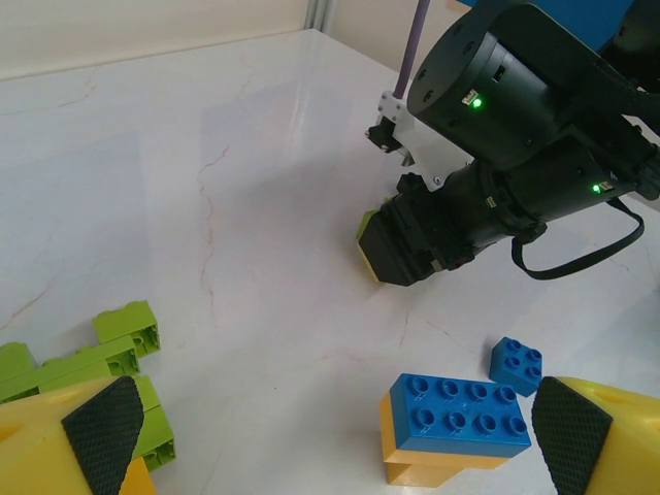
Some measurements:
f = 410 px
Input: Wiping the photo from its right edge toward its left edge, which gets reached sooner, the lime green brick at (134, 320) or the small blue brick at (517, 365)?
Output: The small blue brick
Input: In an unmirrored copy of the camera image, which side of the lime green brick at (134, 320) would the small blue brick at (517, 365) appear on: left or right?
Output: Right
